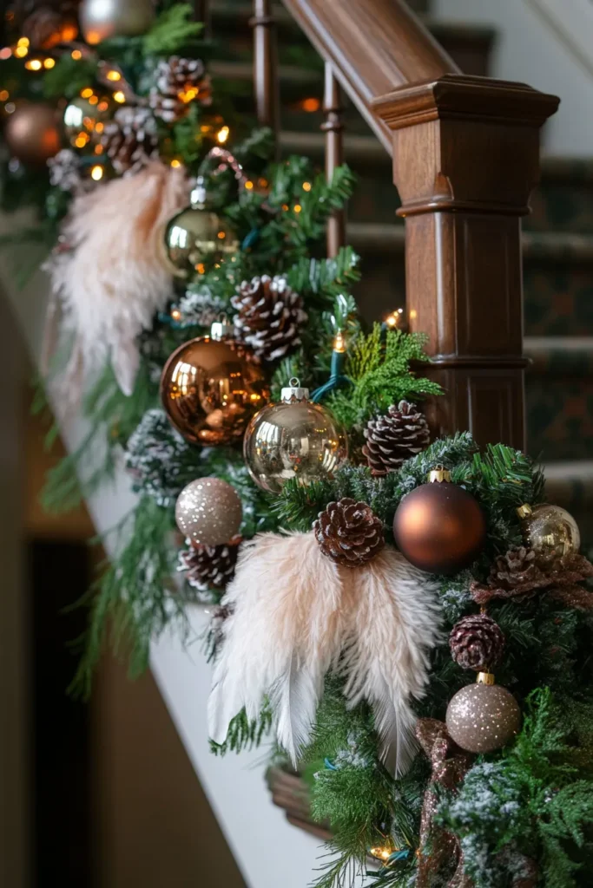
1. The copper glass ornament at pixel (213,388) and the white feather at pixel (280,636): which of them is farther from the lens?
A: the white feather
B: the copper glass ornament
B
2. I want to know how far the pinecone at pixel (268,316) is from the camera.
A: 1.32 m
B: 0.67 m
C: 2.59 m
A
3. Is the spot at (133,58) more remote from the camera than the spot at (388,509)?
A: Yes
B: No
A
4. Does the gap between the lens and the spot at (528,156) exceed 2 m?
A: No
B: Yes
A
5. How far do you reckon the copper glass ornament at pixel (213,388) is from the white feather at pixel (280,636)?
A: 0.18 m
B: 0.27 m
B
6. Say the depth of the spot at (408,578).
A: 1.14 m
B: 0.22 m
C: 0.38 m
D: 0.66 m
A
